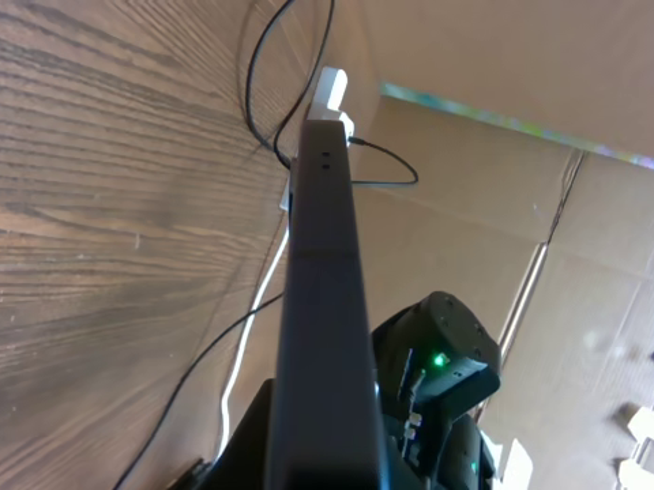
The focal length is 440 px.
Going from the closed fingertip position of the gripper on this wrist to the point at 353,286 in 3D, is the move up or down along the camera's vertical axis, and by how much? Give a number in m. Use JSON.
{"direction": "up", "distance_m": 0.026}

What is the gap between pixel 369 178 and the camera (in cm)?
105.0

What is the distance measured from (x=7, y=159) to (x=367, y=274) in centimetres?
88.1

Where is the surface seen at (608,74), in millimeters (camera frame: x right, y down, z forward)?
(395, -241, 643)

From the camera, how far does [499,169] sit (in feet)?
3.253

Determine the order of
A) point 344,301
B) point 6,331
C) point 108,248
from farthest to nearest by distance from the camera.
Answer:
point 108,248
point 6,331
point 344,301

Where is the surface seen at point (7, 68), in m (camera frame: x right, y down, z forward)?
(-0.149, -0.082, 0.195)

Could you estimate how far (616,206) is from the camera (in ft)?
3.098

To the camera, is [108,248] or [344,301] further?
[108,248]

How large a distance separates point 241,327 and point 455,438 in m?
0.391

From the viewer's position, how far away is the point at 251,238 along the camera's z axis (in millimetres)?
560

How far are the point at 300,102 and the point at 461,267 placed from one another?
23.60 inches

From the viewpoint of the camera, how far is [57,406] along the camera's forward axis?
30.9 cm

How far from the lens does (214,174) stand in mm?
416

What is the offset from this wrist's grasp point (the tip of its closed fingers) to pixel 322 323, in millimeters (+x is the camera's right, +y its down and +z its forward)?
(6, -21, -20)

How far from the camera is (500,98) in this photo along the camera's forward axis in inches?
33.45

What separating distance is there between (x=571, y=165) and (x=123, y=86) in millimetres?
949

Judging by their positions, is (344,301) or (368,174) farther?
(368,174)

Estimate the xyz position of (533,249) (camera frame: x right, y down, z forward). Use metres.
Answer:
(0.441, 0.010, 0.974)

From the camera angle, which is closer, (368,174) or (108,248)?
(108,248)

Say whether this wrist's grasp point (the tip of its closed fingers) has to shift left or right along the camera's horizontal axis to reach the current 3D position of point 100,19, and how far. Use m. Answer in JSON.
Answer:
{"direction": "left", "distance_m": 0.118}

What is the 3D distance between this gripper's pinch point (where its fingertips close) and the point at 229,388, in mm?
638

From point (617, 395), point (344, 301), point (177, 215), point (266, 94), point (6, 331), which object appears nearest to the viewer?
point (344, 301)

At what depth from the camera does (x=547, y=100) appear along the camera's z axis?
0.793m

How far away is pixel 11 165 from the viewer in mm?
214

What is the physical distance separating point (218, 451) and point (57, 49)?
70.0 centimetres

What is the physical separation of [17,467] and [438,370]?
11.62 inches
